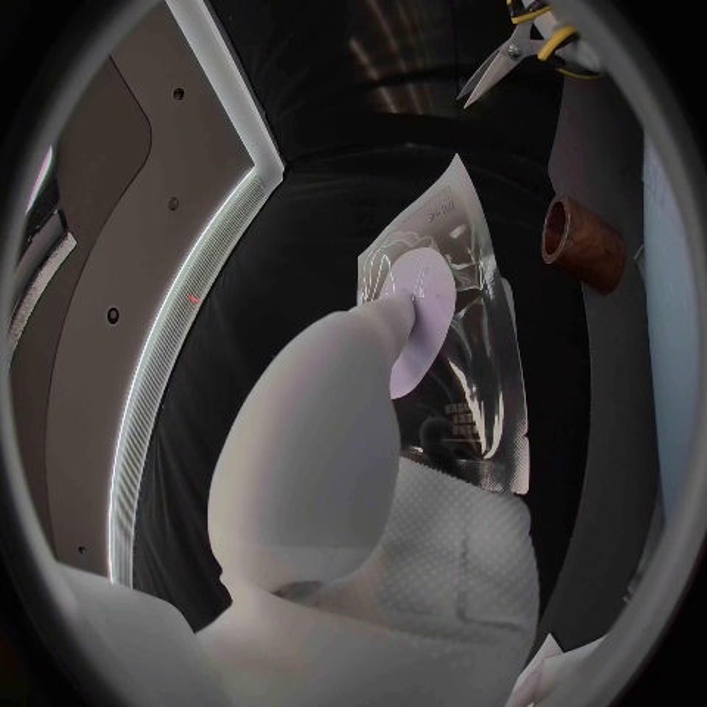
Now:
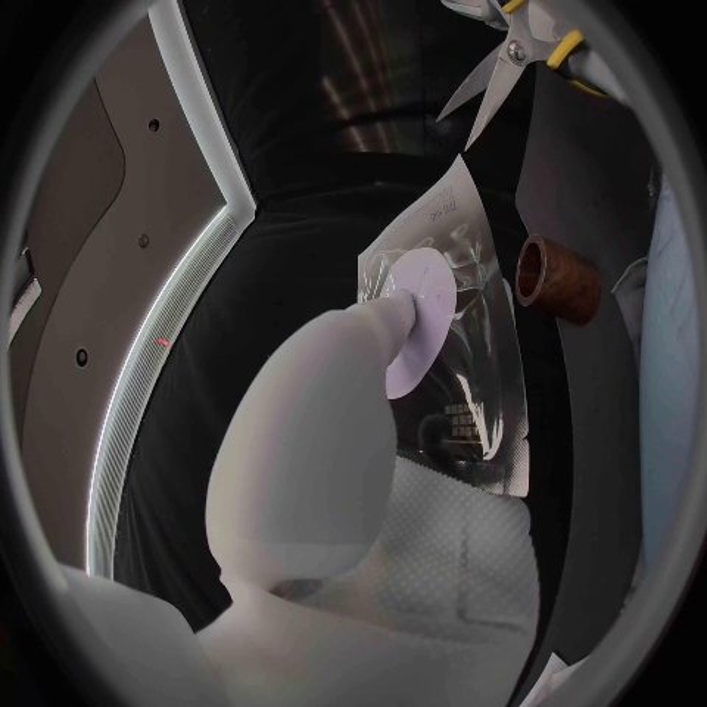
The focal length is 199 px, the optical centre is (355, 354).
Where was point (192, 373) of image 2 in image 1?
[221, 327]
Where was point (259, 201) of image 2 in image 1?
[288, 162]
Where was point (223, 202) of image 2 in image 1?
[251, 164]
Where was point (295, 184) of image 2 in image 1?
[324, 145]
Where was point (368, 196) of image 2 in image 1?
[399, 158]
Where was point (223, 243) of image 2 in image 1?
[251, 204]
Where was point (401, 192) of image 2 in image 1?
[432, 154]
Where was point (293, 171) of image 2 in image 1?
[322, 132]
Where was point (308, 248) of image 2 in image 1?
[337, 207]
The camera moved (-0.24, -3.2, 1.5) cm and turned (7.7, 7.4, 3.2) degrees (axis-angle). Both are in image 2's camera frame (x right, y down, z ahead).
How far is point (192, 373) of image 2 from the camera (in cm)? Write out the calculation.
Match in image 1: (221, 327)
Lens distortion: too large to triangulate
Estimated depth ≈ 81.5 cm
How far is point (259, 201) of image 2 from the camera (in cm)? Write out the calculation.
Match in image 1: (288, 162)
Lens distortion: too large to triangulate
Estimated depth ≈ 126.2 cm
